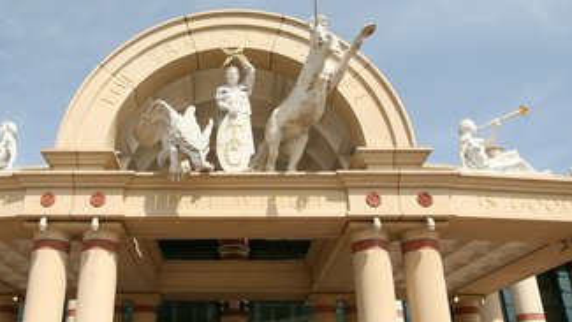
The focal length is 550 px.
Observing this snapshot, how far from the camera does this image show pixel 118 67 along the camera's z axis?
14.0 m

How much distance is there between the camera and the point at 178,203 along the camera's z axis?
12.9 m

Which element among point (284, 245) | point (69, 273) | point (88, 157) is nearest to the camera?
point (88, 157)

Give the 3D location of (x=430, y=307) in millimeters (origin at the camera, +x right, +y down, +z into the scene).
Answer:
(3284, 3377, 12806)

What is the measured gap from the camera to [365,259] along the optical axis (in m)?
13.1

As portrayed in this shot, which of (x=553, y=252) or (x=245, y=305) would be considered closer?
(x=553, y=252)

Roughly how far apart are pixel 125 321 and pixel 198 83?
43.9 feet

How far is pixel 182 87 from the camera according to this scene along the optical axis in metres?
15.3

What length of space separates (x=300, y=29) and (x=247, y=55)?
1555mm

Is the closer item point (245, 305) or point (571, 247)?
point (571, 247)

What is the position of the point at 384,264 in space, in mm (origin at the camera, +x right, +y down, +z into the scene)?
(2283, 2457, 13044)

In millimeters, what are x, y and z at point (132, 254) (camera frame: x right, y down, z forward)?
(-4486, 2721, 15525)

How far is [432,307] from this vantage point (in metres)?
12.8

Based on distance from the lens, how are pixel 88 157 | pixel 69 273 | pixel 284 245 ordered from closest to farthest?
pixel 88 157 → pixel 69 273 → pixel 284 245

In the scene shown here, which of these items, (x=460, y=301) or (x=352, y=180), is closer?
(x=352, y=180)

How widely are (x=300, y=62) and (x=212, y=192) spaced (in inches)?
166

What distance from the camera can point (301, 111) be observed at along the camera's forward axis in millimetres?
13595

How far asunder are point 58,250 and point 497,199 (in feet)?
35.5

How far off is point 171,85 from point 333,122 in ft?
15.2

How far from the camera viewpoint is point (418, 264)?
13.2 m

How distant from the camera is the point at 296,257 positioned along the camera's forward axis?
2472 cm

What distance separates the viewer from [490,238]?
593 inches

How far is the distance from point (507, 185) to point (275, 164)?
19.0ft
